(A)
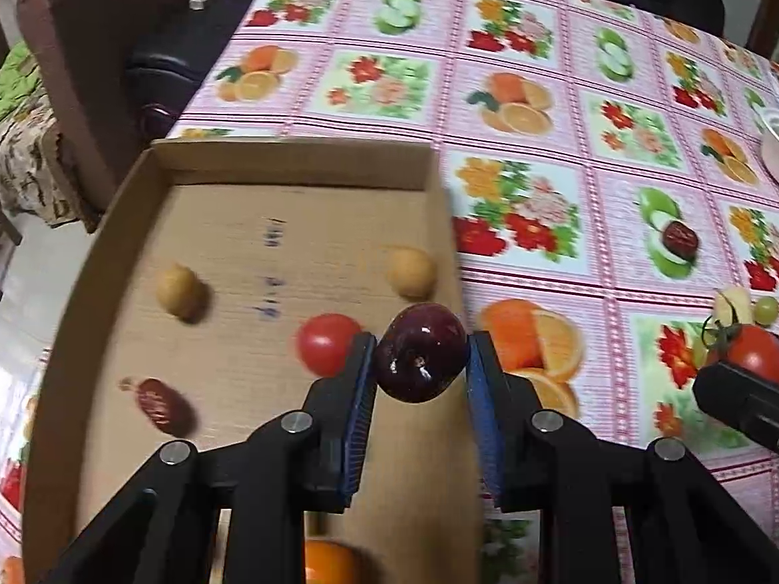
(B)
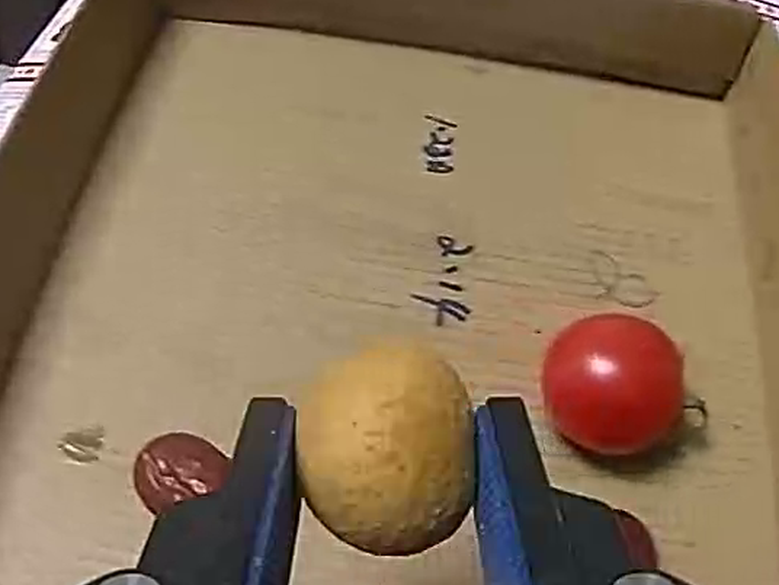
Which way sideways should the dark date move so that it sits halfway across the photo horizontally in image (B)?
Right.
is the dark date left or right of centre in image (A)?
Left.
